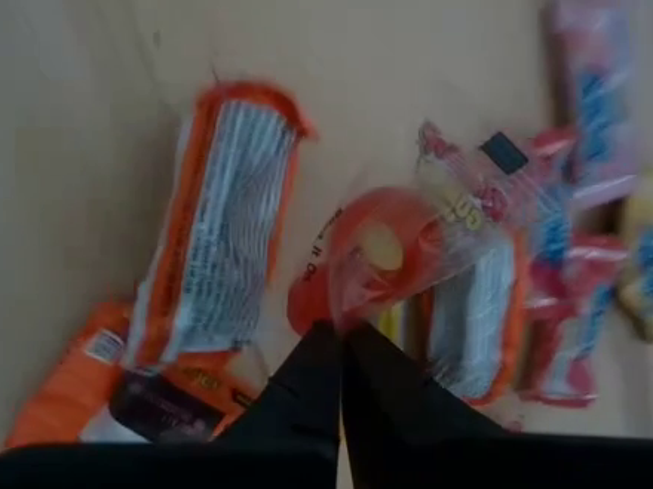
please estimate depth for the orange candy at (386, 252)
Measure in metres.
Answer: 0.109m
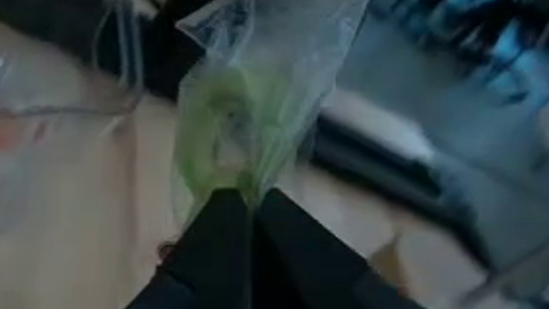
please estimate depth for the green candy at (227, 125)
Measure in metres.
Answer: 0.112m
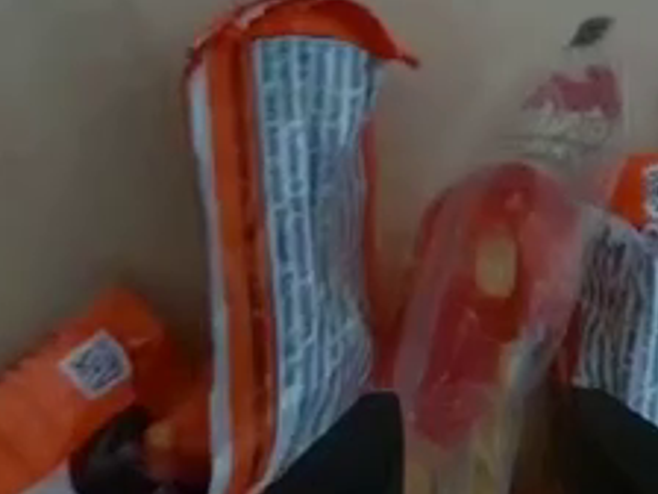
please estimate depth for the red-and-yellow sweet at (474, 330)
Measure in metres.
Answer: 0.129m
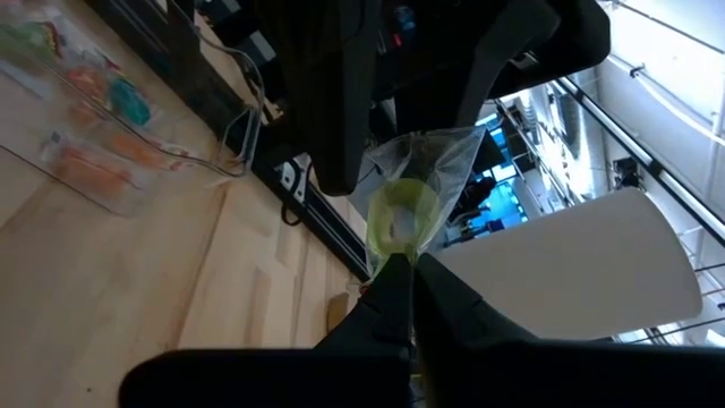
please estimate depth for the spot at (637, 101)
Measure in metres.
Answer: 4.065m
